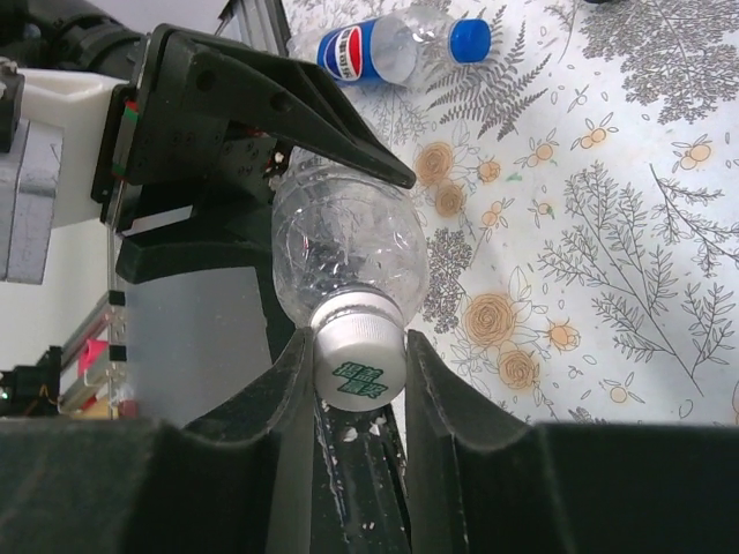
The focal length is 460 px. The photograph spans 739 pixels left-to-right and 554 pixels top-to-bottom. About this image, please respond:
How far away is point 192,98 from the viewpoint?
6.18 inches

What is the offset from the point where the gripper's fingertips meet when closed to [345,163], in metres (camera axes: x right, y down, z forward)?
(-0.010, -0.073, 0.058)

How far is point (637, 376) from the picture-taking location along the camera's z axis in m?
0.263

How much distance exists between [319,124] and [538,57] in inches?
9.28

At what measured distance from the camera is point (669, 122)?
275mm

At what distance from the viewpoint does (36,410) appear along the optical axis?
88.6 centimetres

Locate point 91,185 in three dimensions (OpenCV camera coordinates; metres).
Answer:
(-0.109, -0.038, 0.177)

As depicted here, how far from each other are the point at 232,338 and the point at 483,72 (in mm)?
401

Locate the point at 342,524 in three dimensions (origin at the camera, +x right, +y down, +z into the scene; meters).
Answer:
(-0.024, 0.211, 0.392)

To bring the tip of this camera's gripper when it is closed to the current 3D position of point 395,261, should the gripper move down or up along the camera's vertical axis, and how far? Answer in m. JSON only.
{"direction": "up", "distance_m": 0.027}

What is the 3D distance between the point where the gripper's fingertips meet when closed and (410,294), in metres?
0.029

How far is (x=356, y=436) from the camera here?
403 mm

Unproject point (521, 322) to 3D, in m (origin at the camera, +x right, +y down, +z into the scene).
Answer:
(0.106, 0.028, 0.316)

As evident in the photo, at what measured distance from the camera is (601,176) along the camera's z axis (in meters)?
0.297

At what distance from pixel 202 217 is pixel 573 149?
0.248 m

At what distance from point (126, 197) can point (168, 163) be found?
0.072 feet

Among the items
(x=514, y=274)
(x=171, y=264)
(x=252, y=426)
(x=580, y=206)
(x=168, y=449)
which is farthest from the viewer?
(x=514, y=274)

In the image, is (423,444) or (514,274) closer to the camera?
(423,444)

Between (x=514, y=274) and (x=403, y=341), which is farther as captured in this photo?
(x=514, y=274)

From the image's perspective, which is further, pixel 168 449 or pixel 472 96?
pixel 472 96

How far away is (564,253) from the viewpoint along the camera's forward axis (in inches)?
11.99

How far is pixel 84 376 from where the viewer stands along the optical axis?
83.6 cm

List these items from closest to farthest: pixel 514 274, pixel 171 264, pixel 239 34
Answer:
pixel 171 264 → pixel 514 274 → pixel 239 34

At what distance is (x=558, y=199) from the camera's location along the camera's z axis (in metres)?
0.314

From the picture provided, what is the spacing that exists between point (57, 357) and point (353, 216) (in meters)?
1.037

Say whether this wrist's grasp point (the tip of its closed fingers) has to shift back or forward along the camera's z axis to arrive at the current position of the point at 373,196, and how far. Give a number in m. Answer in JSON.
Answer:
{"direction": "forward", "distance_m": 0.043}

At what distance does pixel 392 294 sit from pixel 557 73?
0.265 meters
